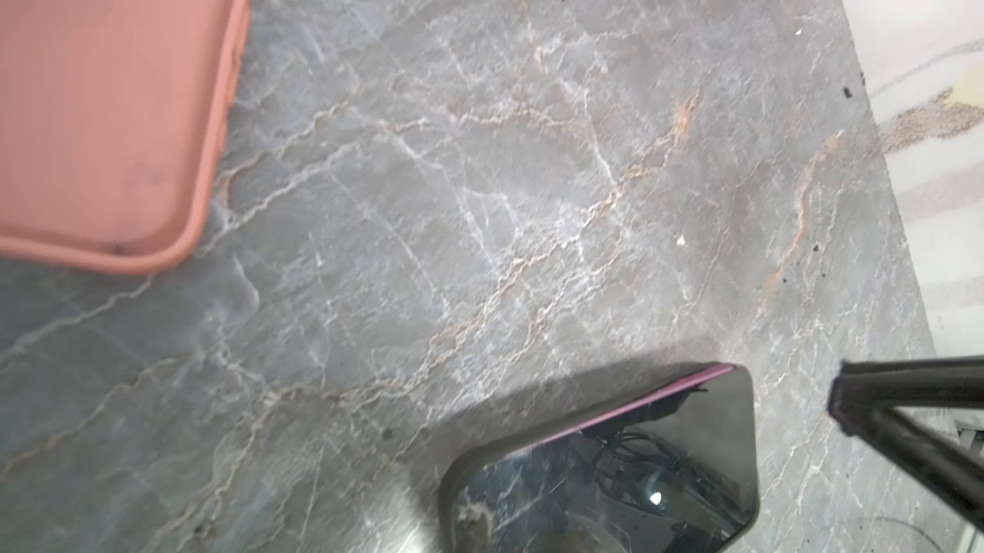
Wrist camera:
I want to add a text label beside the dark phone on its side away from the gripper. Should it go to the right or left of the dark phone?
right
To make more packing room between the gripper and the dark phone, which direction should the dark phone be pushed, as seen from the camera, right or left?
right
